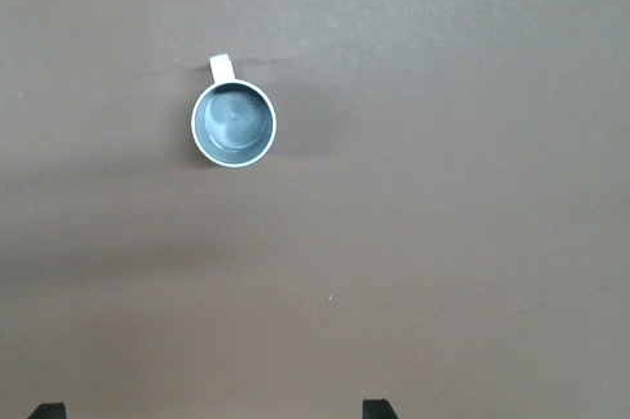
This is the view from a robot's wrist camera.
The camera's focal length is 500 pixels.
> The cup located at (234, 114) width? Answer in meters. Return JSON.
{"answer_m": 0.089}
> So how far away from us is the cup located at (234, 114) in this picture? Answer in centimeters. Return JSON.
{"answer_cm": 56.9}
